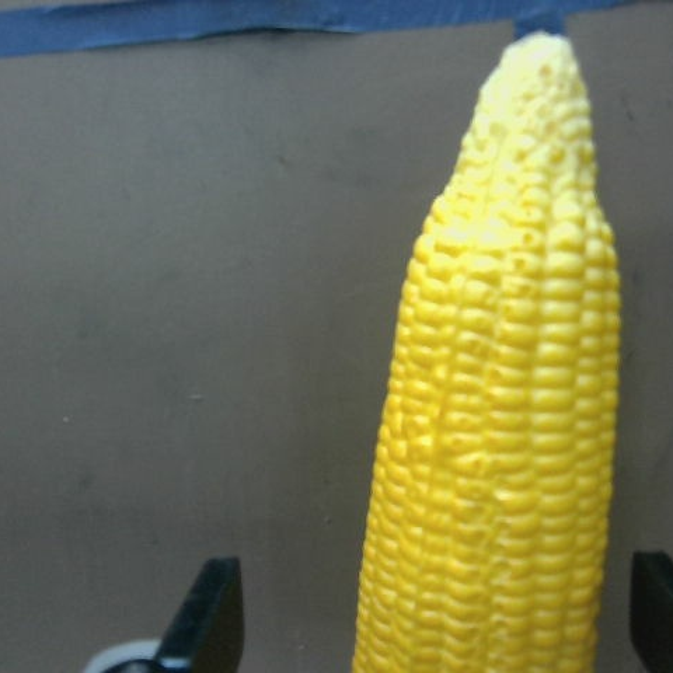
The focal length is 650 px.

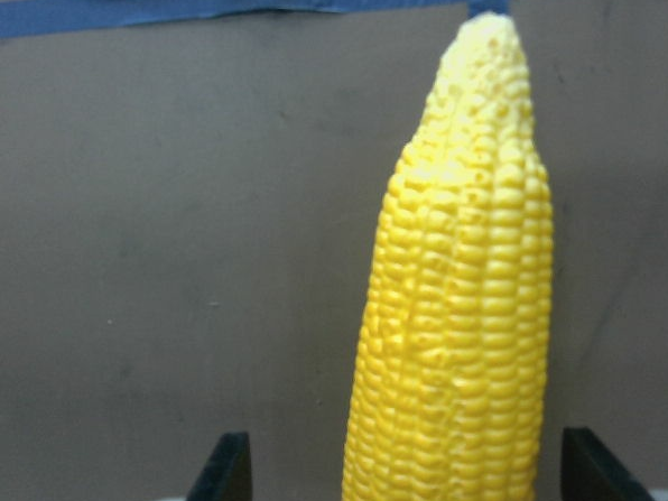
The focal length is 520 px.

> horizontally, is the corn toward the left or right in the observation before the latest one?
right
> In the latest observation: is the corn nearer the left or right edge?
right
